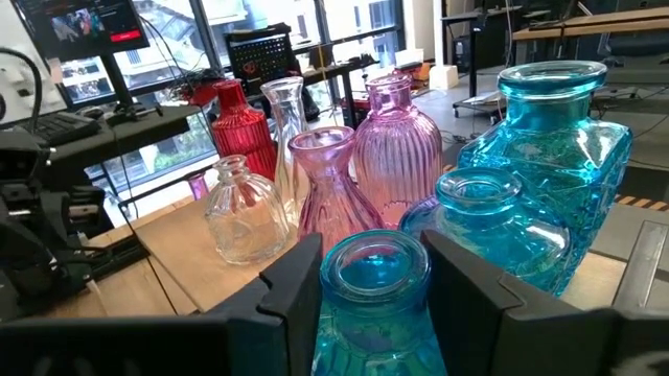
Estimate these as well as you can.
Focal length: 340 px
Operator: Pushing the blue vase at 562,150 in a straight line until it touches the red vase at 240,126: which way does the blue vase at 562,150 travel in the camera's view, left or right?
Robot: left
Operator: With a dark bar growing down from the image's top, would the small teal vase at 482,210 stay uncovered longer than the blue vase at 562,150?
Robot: yes
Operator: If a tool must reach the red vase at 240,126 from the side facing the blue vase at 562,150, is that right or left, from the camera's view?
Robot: right
